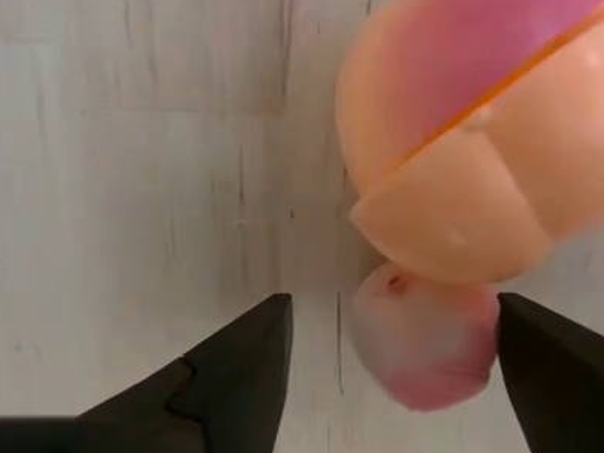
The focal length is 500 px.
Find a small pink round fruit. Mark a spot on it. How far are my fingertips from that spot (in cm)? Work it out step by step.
Where the fingertips would meet: at (403, 312), depth ~ 10.9 cm
Small pink round fruit: at (421, 323), depth ~ 9.6 cm
Ahead = object depth - fingertip depth = 9.6 - 10.9 = -1.3 cm
Right of the fingertips ~ 0.2 cm
Down from the fingertips ~ 0.0 cm
Distance = sqrt(ahead**2 + right**2 + down**2) = sqrt((-1.3)**2 + 0.2**2 + 0.0**2) = 1.3 cm
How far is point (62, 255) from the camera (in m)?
0.11
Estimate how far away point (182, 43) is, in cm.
10.3
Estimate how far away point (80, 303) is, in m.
0.11
